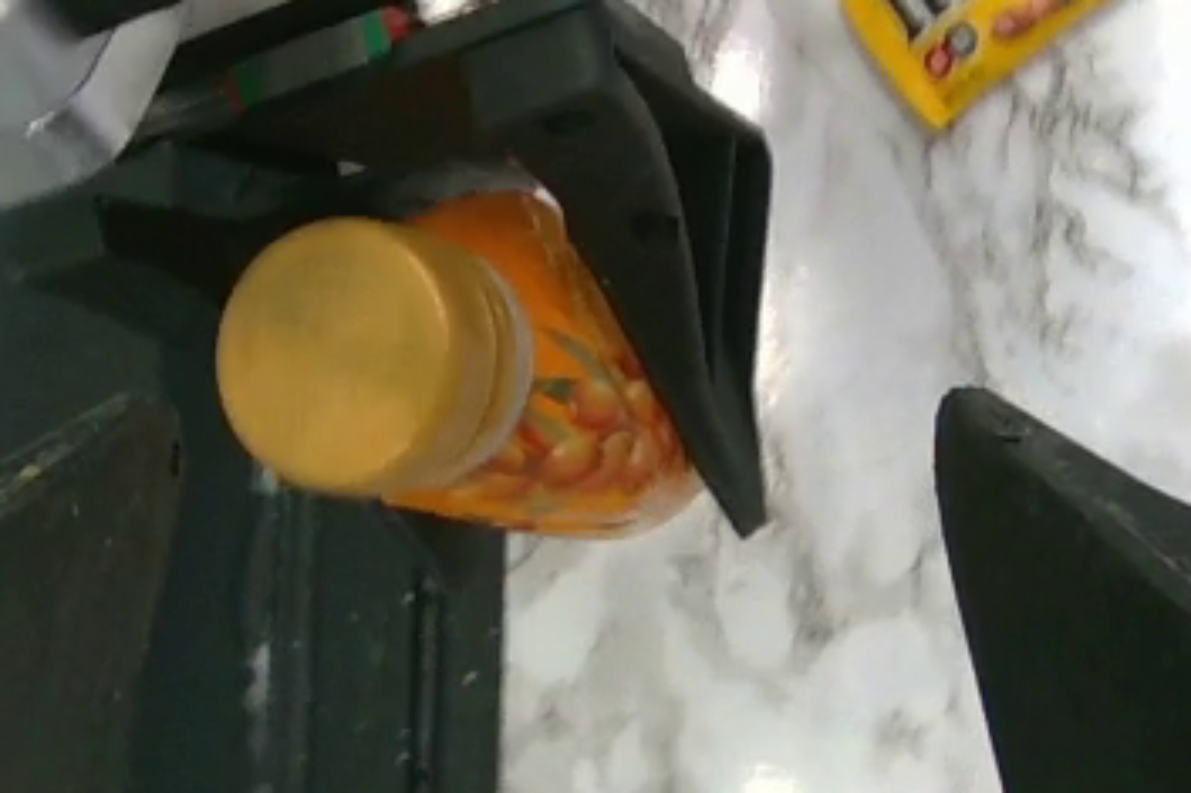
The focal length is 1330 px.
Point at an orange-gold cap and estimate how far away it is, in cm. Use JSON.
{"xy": [362, 325], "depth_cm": 18.8}
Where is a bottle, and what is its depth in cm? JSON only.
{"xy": [430, 362], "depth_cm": 18.3}
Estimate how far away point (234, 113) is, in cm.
20.8
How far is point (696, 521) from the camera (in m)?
0.460
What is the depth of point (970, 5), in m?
0.445
